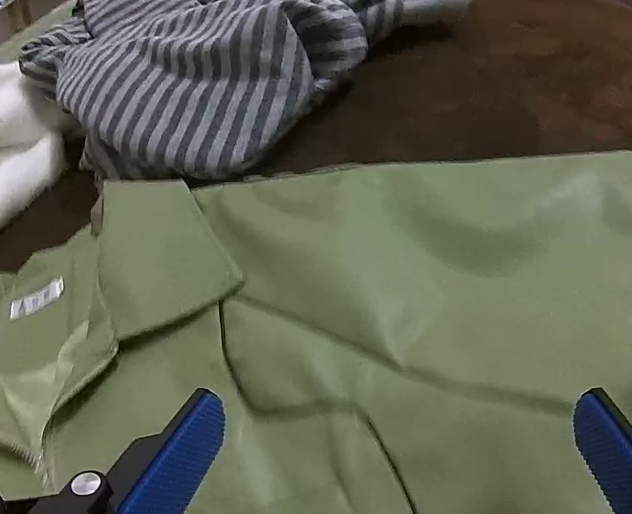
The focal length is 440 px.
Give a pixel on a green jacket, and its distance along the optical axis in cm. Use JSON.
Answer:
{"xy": [391, 341], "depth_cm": 19.1}

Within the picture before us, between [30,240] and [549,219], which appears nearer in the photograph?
[549,219]

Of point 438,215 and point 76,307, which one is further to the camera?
point 76,307

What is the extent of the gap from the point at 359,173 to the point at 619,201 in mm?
158

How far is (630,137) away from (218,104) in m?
0.326

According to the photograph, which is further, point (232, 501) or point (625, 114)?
point (625, 114)

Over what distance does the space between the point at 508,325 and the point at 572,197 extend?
0.092m

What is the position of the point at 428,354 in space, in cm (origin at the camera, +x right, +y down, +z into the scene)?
(4.8, 4.2, 18.0)

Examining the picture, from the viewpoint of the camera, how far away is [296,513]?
0.158 meters

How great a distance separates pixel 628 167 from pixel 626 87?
169mm

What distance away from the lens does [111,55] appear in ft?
1.165

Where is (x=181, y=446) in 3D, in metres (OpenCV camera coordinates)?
(-0.033, 0.043, 0.092)

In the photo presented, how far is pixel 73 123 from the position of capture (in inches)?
17.78

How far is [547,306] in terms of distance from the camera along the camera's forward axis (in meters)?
0.171

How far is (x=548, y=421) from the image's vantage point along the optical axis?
13.4 centimetres

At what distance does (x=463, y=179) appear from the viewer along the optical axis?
0.808 ft

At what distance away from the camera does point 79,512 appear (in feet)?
0.204

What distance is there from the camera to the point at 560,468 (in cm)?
12.1

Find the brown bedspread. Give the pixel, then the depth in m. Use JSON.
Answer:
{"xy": [569, 86], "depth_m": 0.327}

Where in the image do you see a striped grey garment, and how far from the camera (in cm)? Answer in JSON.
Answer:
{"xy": [193, 79], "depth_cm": 34.4}
